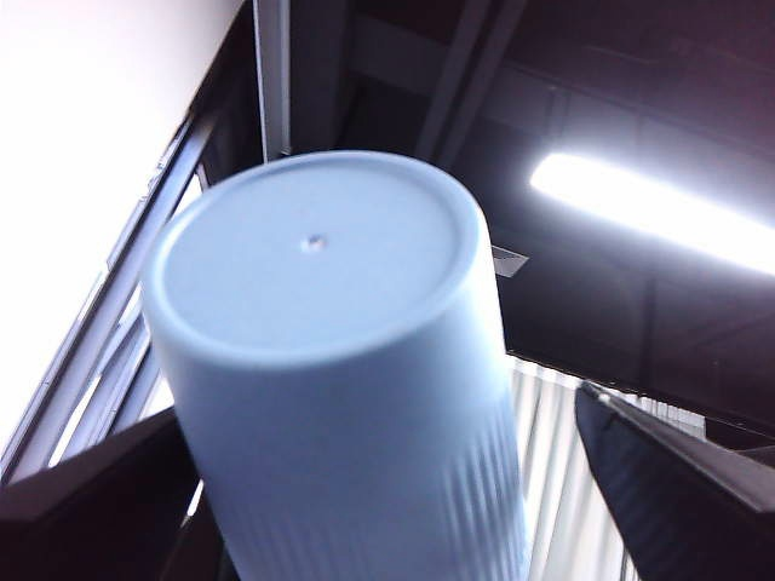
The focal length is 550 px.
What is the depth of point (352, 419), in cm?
7.8
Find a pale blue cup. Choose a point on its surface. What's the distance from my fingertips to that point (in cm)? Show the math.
Where the fingertips would meet: at (396, 402), depth ≈ 13.3 cm
Pale blue cup: at (321, 259), depth ≈ 8.6 cm
Ahead = object depth - fingertip depth = 8.6 - 13.3 = -4.7 cm
Right of the fingertips ≈ -1.2 cm
Down from the fingertips ≈ -3.2 cm
Total distance = √(ahead² + right² + down²) = √((-4.7)² + (-1.2)² + (-3.2)²) = 5.8 cm
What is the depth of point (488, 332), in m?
0.09
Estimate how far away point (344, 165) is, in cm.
10.3
